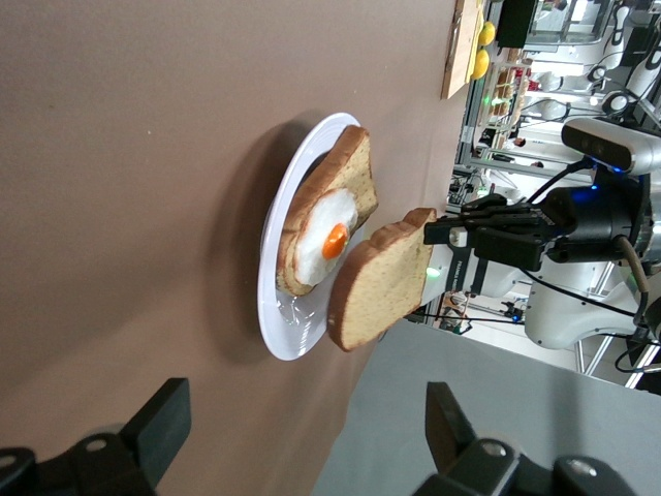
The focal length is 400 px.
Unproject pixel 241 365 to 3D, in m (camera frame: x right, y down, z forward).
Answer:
(-0.079, 0.096, 0.342)

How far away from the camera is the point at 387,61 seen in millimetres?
512

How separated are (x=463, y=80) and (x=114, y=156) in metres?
1.087

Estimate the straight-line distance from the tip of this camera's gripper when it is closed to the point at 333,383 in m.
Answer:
0.502

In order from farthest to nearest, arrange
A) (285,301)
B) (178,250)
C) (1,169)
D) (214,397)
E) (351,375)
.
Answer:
(351,375) → (285,301) → (214,397) → (178,250) → (1,169)

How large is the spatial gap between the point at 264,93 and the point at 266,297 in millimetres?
143

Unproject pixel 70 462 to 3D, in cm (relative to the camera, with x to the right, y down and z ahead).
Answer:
(-6.7, 5.4, 10.2)

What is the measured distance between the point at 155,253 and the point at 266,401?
0.248 metres

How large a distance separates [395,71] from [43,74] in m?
0.483

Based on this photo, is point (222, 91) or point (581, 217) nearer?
point (222, 91)

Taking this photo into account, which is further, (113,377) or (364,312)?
(364,312)

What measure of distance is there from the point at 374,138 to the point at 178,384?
45.2 cm

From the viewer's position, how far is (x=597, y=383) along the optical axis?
1.635 meters

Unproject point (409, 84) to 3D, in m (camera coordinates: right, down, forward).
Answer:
(0.121, -0.270, 0.640)

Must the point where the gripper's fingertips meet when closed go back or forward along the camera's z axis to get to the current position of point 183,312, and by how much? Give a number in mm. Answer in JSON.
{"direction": "forward", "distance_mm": 90}

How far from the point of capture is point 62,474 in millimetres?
100

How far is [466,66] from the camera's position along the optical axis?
1.068m

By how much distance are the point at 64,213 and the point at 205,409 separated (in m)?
0.196

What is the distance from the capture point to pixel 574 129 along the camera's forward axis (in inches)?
15.15

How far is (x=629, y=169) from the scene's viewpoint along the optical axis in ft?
1.100

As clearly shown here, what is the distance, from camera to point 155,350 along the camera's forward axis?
0.238 metres

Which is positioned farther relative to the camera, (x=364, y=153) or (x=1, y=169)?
(x=364, y=153)

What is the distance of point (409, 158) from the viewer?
0.773 metres

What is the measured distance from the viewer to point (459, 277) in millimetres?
887

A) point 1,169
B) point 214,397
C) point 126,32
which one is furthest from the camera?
point 214,397

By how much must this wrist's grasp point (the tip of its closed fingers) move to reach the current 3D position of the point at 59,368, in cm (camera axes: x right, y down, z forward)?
(-11.5, -0.9, 1.7)

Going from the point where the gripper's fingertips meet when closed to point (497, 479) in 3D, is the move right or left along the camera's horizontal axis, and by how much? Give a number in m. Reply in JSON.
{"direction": "right", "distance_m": 0.049}
